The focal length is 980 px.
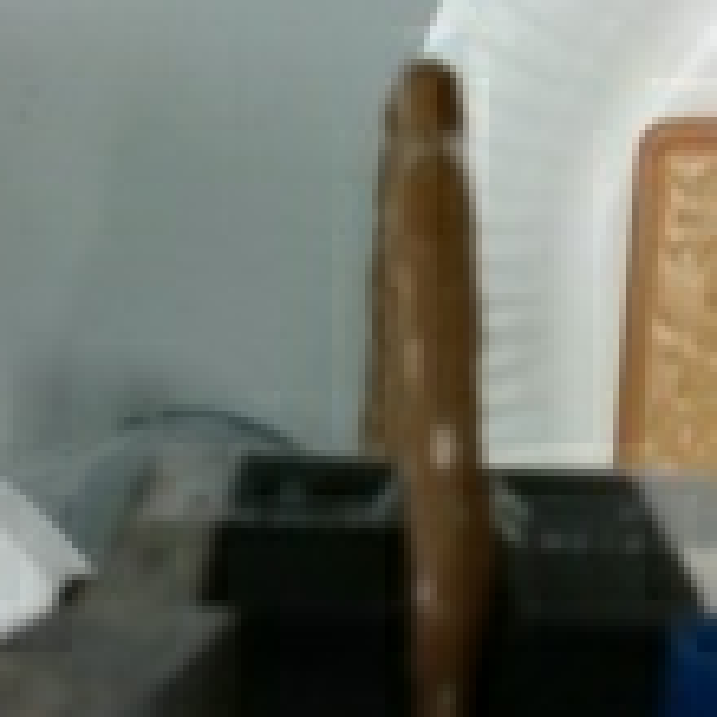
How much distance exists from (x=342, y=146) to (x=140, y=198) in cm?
8.5

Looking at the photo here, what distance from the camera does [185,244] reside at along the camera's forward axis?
0.972ft

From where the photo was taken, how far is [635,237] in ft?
0.57

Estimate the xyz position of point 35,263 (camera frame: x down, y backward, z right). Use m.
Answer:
(-0.033, -0.354, -0.113)

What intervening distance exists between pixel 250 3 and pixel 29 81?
109 millimetres

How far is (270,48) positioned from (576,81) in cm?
10.1

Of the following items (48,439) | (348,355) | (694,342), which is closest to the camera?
(694,342)

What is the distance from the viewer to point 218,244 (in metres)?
0.29

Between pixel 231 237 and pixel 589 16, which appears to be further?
pixel 231 237

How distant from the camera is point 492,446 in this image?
21.3 centimetres

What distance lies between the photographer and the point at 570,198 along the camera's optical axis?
0.20 metres

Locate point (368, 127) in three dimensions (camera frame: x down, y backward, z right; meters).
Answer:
(-0.056, -0.244, 0.002)

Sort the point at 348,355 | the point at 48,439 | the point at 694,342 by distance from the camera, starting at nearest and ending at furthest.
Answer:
1. the point at 694,342
2. the point at 348,355
3. the point at 48,439

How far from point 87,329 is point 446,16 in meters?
0.19

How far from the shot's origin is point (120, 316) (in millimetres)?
325

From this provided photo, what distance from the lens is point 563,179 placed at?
0.649 feet

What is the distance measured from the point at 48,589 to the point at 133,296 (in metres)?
0.14

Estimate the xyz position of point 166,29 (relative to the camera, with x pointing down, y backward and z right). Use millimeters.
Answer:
(-93, -288, -54)

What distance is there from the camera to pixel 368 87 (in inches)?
9.56

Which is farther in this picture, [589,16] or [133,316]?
[133,316]

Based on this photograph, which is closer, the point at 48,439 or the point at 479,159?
the point at 479,159

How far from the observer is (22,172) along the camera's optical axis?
13.80 inches
